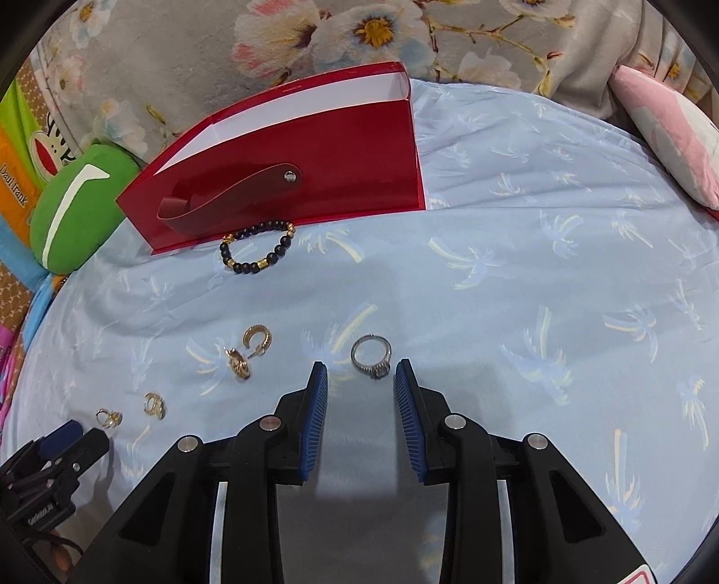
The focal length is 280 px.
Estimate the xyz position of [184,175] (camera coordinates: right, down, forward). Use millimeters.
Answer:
(-154, -110, 189)

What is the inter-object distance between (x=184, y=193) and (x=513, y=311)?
277mm

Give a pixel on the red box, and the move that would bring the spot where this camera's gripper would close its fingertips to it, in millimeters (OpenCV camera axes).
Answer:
[314, 148], offset (-34, -144, 44)

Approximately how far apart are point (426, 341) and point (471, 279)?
50 mm

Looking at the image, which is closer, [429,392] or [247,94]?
[429,392]

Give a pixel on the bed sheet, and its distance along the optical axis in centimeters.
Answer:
(494, 314), 13.8 centimeters

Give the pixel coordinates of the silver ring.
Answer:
[370, 363]

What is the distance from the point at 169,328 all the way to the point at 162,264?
0.088m

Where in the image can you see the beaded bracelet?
[257, 247]

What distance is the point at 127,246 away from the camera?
324 mm

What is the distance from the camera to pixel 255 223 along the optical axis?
0.768ft

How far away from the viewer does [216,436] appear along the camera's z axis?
0.120m

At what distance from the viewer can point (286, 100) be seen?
0.328m

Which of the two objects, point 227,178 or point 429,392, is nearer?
point 429,392

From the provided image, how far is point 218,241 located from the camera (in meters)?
0.234

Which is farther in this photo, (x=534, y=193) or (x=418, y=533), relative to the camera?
(x=534, y=193)

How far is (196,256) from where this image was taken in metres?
0.222

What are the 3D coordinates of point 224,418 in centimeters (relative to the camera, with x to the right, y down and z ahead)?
(-7.3, 6.2, 12.7)

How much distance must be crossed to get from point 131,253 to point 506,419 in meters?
0.464

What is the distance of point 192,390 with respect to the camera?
0.141m

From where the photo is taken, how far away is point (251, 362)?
0.147 m
